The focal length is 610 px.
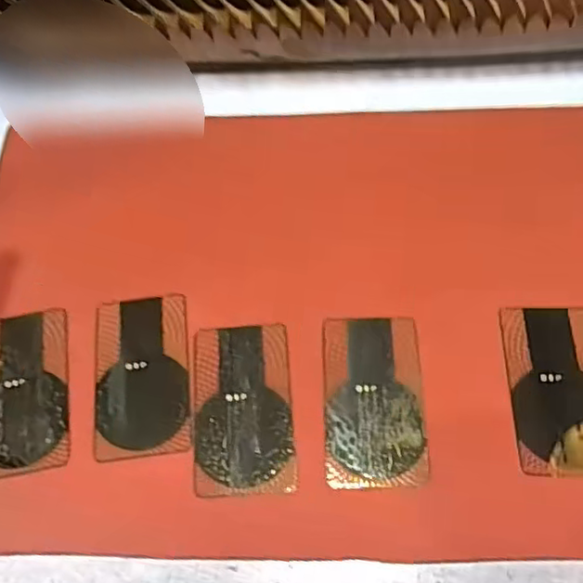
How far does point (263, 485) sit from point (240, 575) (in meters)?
0.040

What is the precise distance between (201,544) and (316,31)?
305 millimetres

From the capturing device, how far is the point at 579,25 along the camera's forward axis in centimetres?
38.1

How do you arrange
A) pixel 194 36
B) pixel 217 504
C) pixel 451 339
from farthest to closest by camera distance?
pixel 194 36 > pixel 451 339 > pixel 217 504

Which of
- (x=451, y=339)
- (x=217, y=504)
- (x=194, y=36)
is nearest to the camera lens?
(x=217, y=504)

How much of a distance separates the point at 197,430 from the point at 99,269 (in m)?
0.109

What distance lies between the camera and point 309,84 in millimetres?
411

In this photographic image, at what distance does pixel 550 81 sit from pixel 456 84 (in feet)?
0.199

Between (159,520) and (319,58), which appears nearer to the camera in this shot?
(159,520)

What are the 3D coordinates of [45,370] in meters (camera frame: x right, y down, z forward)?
(-0.128, 0.041, 0.320)

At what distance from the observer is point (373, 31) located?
0.385 meters

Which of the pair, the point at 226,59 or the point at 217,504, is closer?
the point at 217,504

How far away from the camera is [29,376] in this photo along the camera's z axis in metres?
0.319

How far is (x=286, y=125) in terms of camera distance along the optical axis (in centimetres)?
39.7

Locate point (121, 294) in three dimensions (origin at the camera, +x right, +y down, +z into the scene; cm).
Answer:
(-9.4, 0.2, 34.1)

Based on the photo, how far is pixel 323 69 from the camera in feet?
1.375

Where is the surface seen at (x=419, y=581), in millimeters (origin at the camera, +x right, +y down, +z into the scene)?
(57, 130, 276)

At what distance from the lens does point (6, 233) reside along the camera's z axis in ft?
1.176

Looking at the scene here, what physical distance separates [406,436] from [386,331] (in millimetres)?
55

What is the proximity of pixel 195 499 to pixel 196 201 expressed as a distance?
16.8 cm

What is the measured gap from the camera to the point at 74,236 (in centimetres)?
35.1

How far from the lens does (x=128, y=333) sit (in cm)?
32.9
